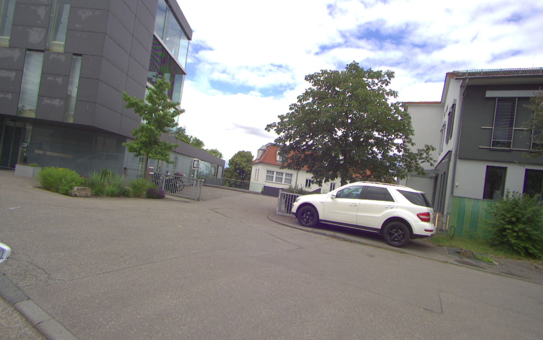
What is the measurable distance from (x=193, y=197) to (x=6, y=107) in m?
9.90

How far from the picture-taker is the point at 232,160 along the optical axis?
71385mm

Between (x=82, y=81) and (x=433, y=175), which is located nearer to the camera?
(x=82, y=81)

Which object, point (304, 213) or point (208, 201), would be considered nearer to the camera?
point (304, 213)

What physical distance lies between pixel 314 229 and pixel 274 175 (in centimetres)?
3073

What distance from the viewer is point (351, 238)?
8708 mm

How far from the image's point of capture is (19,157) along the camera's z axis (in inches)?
721

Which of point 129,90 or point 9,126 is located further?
point 9,126

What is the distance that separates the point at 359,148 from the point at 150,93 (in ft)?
30.4

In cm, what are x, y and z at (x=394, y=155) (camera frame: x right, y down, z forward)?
(526, -91, 1203)

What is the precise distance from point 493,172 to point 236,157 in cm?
6020

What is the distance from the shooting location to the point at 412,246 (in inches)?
345

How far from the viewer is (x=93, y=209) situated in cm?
763

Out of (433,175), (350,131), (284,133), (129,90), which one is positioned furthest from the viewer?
(433,175)

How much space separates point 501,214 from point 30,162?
23587mm

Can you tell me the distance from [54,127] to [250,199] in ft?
43.0

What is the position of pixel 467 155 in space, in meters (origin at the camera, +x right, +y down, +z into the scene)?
(9.85, -1.09, 14.09)

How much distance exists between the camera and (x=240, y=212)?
477 inches

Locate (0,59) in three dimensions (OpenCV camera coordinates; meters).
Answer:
(-13.40, -5.56, 13.73)

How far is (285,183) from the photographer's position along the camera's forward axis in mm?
40588

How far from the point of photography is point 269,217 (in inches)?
445

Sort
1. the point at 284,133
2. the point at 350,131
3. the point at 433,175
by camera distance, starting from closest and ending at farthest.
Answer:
the point at 350,131
the point at 284,133
the point at 433,175

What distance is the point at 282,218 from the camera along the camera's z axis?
11499mm
